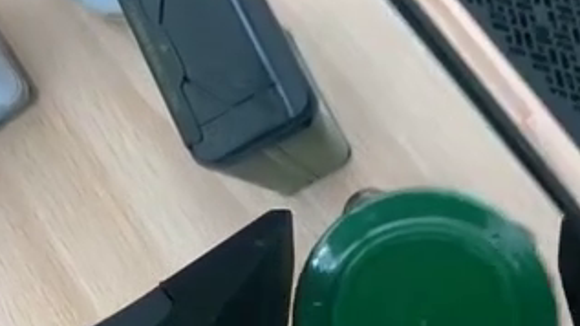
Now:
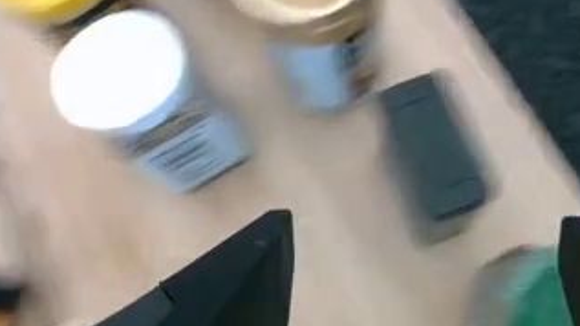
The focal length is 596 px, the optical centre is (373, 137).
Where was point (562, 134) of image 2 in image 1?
[522, 31]
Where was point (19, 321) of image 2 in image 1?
out of view
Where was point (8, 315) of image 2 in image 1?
out of view
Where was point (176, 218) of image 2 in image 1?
out of view
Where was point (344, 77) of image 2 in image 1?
out of view
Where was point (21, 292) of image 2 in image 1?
out of view
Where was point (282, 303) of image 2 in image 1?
on the gripper
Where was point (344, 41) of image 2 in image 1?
out of view
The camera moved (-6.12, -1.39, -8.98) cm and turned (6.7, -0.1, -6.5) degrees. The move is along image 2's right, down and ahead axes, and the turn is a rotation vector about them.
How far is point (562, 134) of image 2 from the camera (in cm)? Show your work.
Match in image 1: (522, 31)
Lens distortion: small
Without the rotation = (522, 31) rotated by (-6.7, 0.1, 6.5) degrees = (528, 119)
Parallax in x = 528 − 562 = -34 px
Pixels from centre = 528 − 373 = 155 px
Depth = (focal length × move right − pixels from centre × move ahead) / parallax = (596 × (-6.12) − 155 × (-8.98)) / (-34) = (-3647.52 − (-1391.9)) / (-34) = -2255.62 / (-34) = 66.3 cm
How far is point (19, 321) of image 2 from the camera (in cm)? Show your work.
Match in image 1: out of view, so can't triangulate
Depth by eye ≈ 44.2 cm
